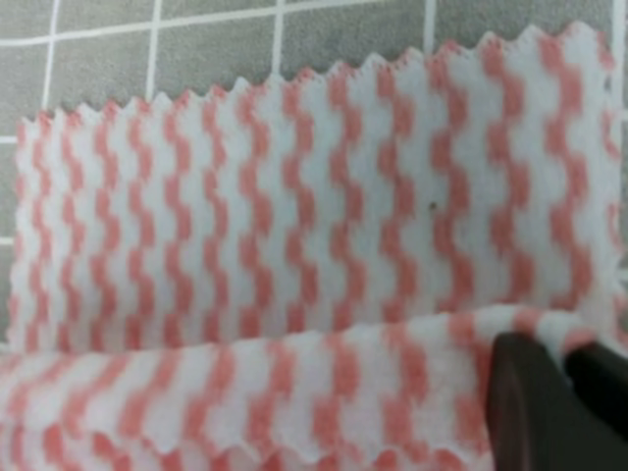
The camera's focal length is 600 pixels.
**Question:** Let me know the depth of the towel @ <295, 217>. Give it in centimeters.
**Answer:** 16.7 centimeters

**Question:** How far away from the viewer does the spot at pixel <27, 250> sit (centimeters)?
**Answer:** 21.6 centimeters

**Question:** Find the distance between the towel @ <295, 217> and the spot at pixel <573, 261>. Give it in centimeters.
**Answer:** 7.1 centimeters

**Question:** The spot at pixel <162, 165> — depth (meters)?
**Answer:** 0.185 meters

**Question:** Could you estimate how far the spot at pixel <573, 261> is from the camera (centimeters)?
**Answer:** 14.3 centimeters

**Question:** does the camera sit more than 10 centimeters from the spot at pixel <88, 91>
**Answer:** yes

